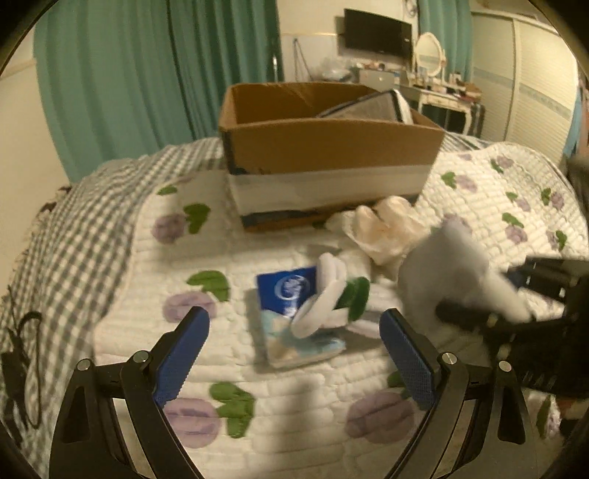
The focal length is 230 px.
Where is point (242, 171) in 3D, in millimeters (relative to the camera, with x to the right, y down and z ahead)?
(-38, -58, 163)

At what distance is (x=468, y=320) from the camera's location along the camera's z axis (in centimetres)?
10.5

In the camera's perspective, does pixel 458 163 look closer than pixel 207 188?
No

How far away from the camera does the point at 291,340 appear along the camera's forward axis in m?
0.140

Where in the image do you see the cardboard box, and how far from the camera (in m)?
(331, 147), 0.163 m

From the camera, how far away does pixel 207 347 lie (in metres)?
0.146

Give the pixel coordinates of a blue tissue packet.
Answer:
[288, 315]

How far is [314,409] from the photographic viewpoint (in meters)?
0.123

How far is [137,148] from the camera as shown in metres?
0.891

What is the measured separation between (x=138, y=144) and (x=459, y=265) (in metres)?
1.317

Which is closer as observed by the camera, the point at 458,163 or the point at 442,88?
the point at 458,163

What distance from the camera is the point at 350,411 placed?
0.120 metres

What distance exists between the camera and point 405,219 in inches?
6.21

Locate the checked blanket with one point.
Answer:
(70, 236)

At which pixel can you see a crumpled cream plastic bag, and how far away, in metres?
(379, 228), 0.167 metres

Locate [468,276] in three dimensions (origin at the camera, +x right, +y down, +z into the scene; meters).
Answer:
(0.113, 0.018, 0.113)

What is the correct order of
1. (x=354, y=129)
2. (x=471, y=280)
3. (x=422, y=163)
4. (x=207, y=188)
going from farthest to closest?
(x=207, y=188), (x=422, y=163), (x=354, y=129), (x=471, y=280)

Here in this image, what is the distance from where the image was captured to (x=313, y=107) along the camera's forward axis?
0.292 m

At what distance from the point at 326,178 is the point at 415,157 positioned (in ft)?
0.317

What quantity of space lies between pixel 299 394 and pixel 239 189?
16.1 cm

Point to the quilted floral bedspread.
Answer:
(206, 372)

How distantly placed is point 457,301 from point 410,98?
220.2 centimetres
